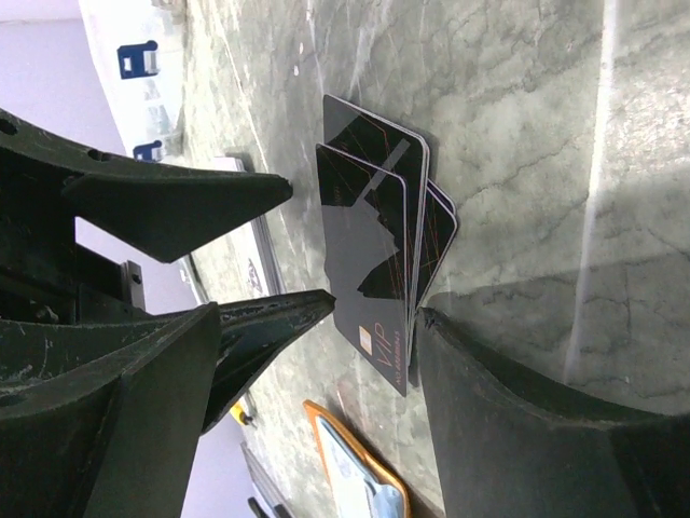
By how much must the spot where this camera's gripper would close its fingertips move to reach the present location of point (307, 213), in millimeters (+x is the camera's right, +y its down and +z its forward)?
(-8, -39, 65)

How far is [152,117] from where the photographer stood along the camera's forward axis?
356 millimetres

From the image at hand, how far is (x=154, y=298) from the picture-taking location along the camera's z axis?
2.317ft

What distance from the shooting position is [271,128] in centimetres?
22.1

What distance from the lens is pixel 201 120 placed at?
33.6 cm

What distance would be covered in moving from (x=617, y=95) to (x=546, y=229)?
30 millimetres

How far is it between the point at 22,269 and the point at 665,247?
184mm

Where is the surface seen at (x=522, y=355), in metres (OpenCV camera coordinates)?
(0.045, 0.024, 0.119)

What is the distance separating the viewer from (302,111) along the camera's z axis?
18.5 cm

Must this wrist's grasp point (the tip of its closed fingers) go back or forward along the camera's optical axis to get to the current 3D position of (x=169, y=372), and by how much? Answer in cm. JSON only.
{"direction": "back", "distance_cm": 4.5}

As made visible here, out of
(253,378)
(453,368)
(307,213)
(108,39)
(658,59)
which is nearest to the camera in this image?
(658,59)

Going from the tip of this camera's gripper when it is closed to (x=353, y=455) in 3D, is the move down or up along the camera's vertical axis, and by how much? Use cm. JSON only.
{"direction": "down", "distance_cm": 8.1}

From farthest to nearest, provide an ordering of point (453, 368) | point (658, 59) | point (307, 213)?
point (307, 213) → point (453, 368) → point (658, 59)

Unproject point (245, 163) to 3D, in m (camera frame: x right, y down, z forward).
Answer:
(-0.059, -0.056, 0.273)

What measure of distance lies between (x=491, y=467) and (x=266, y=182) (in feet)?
0.531

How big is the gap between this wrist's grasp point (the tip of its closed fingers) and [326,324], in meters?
0.091

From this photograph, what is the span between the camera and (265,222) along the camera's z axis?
0.272 meters

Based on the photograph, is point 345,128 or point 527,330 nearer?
point 527,330

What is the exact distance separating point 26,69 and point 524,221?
785 millimetres

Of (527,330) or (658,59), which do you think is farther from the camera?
(527,330)

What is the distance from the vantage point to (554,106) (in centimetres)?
8.9

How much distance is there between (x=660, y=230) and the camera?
0.261 ft

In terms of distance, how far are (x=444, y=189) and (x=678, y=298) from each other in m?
0.059

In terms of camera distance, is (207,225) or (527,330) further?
(207,225)

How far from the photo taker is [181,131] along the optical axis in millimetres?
402

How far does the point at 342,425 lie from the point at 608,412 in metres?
0.197

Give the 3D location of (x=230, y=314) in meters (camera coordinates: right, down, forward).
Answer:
(-0.040, 0.019, 0.160)
